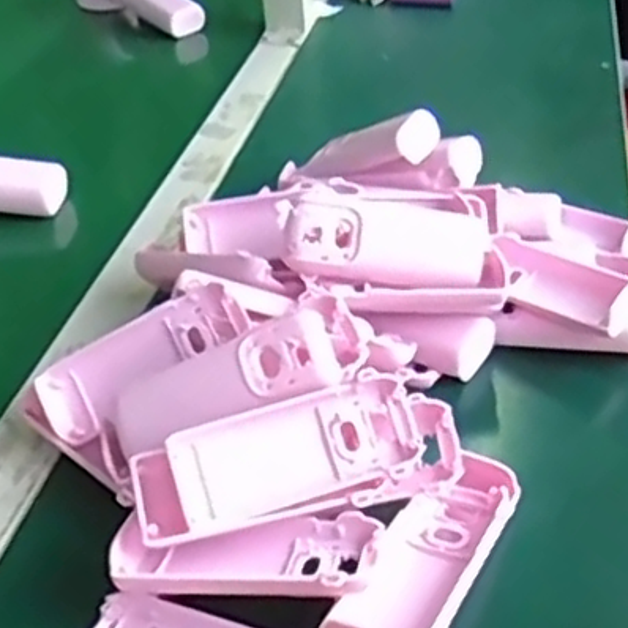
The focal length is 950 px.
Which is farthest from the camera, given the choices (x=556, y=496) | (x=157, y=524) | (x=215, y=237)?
(x=215, y=237)

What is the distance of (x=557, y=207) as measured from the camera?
0.62 m

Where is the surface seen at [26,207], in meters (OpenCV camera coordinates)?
(-0.189, -0.071, 0.673)

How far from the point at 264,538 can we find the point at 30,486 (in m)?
0.13

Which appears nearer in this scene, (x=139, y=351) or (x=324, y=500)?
(x=324, y=500)

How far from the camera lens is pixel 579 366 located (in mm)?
526

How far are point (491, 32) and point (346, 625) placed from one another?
0.79m

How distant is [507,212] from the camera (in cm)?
60.9

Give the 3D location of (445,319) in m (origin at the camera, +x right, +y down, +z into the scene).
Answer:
(0.072, 0.003, 0.510)

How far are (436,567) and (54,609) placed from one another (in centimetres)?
15.8

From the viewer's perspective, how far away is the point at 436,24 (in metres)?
0.97

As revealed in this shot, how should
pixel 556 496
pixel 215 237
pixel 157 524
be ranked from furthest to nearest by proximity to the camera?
1. pixel 215 237
2. pixel 556 496
3. pixel 157 524

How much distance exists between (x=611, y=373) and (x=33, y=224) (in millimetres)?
411

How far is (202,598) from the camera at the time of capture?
1.299 ft

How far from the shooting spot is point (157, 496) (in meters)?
0.40

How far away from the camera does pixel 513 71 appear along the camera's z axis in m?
0.99

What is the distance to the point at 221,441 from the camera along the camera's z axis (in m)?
0.42

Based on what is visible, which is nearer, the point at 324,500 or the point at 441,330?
the point at 324,500

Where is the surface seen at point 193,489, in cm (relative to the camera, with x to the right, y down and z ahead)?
(-5.0, 7.5, 41.6)

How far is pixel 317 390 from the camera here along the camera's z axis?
43.1 cm

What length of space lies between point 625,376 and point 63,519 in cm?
29.9

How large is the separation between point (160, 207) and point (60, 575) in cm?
31.9

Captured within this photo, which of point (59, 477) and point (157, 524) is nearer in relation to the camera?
point (157, 524)
